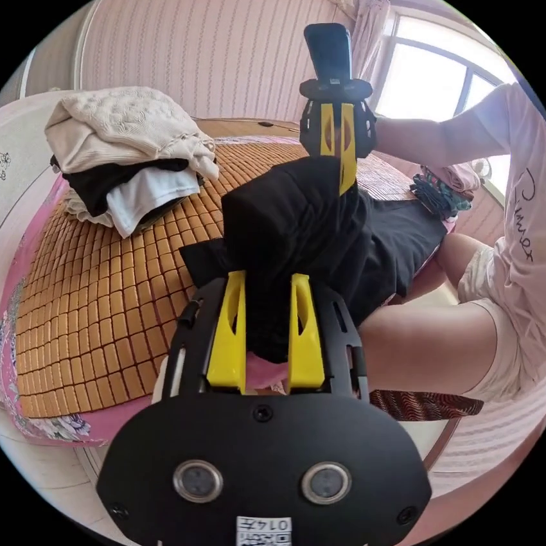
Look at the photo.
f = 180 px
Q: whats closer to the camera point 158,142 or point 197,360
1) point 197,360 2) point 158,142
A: 1
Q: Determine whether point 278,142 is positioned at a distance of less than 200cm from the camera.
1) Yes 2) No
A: 1
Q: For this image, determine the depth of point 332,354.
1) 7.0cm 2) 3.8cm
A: 1
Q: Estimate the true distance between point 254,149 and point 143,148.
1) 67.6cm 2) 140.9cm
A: 1
